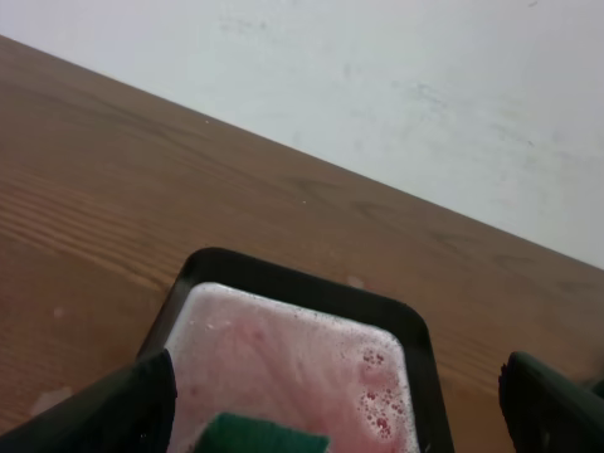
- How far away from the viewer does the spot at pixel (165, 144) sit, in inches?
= 19.2
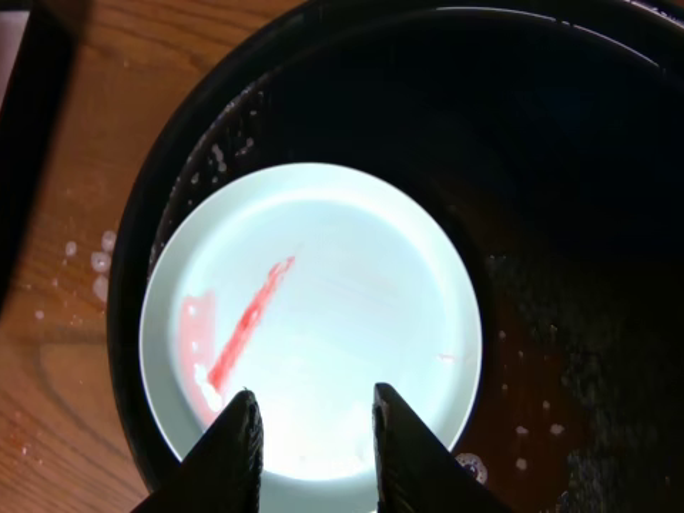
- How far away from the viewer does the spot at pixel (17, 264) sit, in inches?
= 12.6
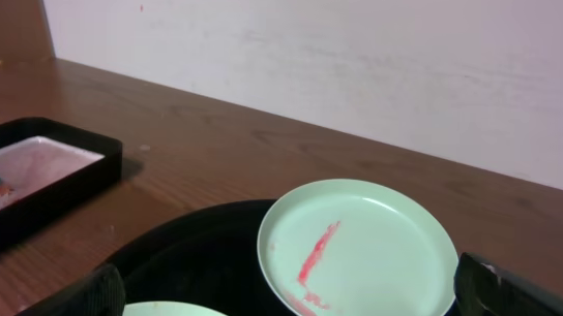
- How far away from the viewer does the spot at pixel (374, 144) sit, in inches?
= 23.9
